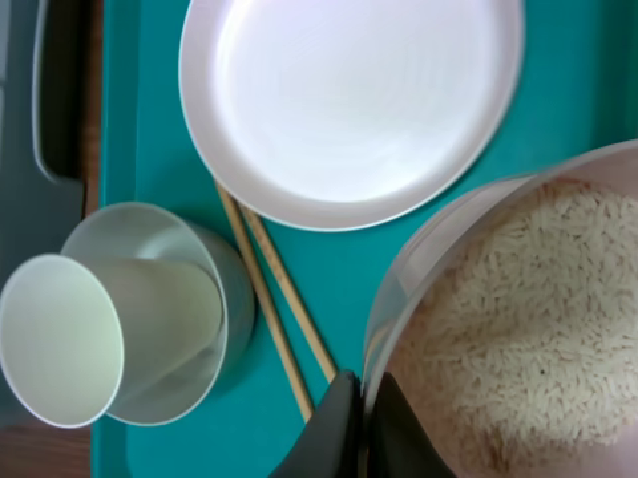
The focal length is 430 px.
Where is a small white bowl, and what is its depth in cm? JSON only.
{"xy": [132, 230], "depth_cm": 26.0}
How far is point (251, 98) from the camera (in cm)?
25.2
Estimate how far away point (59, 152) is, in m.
0.29
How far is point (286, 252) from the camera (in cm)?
25.4
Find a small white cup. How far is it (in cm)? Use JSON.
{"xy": [105, 320], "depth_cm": 18.5}
